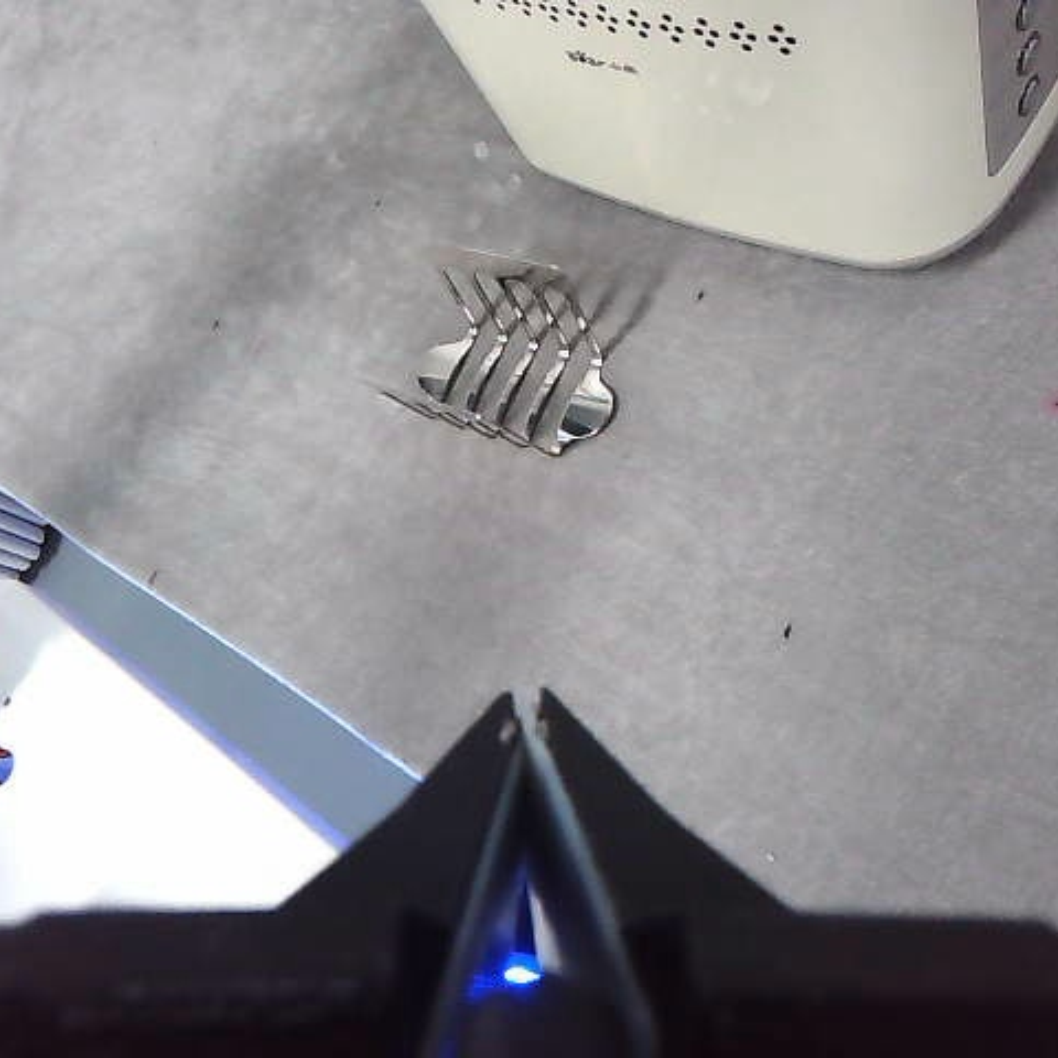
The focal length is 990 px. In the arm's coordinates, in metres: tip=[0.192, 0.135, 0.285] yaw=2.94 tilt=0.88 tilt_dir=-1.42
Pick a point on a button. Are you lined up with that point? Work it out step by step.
Button: at (1026, 65)
Where the gripper would land if it went straight down: (819, 917)
Error right in the picture ≈ 0.111 m
Error up in the picture ≈ 0.266 m
Picture right, in the arm's axes = (cos(yaw), sin(yaw)) = (cos(2.94), sin(2.94)) = (-0.980, 0.200)
Picture up, in the arm's axes = (-sin(yaw), cos(yaw)) = (-0.200, -0.980)
Move = error right * picture right + error up * picture up = 0.111 * (-0.980, 0.200) + 0.266 * (-0.200, -0.980) = (-0.162, -0.238) m
Goal = tip + move = (0.192, 0.135) + (-0.162, -0.238) = (0.030, -0.103) m
Length of the move = sqrt((-0.162)^2 + (-0.238)^2) = 0.288 m
Lined up (within 0.02 m)? 0.288 >= 0.02, so no
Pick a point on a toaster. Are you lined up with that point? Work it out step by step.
Toaster: at (840, 131)
Where the gripper would land if it went straight down: (819, 917)
Error right in the picture ≈ 0.048 m
Error up in the picture ≈ 0.243 m
Picture right, in the arm's axes = (cos(yaw), sin(yaw)) = (cos(2.94), sin(2.94)) = (-0.980, 0.200)
Picture up, in the arm's axes = (-sin(yaw), cos(yaw)) = (-0.200, -0.980)
Move = error right * picture right + error up * picture up = 0.048 * (-0.980, 0.200) + 0.243 * (-0.200, -0.980) = (-0.096, -0.229) m
Goal = tip + move = (0.192, 0.135) + (-0.096, -0.229) = (0.096, -0.094) m
Length of the move = sqrt((-0.096)^2 + (-0.229)^2) = 0.248 m
Lined up (within 0.02 m)? 0.248 >= 0.02, so no
